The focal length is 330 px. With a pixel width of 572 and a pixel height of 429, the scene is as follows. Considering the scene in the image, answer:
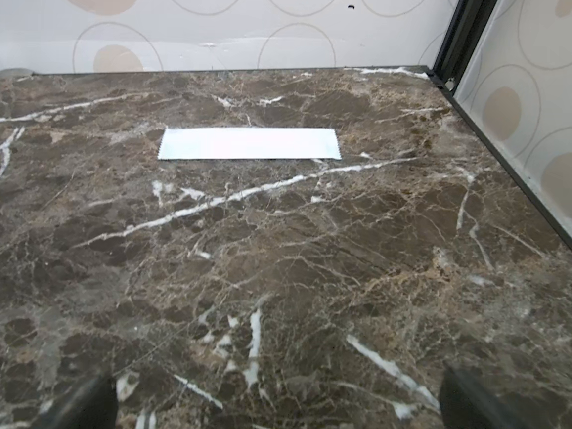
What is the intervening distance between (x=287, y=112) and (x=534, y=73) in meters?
0.26

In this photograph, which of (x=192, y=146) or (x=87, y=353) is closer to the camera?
(x=87, y=353)

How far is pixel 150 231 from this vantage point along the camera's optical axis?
0.763ft

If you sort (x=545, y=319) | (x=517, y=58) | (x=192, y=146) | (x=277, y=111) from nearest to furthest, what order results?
(x=545, y=319)
(x=192, y=146)
(x=277, y=111)
(x=517, y=58)

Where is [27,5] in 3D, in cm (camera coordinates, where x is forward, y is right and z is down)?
(34.1, -28.1, -21.1)

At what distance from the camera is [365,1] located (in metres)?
0.39

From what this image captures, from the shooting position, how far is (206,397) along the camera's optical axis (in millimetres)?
173

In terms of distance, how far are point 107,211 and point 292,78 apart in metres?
0.24

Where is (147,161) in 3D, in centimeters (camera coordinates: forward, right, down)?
(27.6, -11.8, -4.2)

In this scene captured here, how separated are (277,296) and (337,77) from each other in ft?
0.89

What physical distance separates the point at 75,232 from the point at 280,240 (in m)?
0.14

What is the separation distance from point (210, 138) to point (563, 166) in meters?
0.34

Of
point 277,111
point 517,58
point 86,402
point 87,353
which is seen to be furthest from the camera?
point 517,58

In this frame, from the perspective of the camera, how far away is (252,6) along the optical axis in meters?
0.38

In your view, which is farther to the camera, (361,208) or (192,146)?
(192,146)

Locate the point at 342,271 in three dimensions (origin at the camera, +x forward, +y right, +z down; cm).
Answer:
(22.4, 3.7, 3.5)

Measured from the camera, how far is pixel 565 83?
0.32 m

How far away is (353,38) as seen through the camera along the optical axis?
16.51 inches

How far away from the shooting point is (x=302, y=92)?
1.179 feet

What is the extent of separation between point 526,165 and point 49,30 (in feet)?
1.80

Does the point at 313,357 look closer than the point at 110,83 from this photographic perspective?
Yes

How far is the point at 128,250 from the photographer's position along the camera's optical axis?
22.2 centimetres

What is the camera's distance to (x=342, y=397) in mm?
178
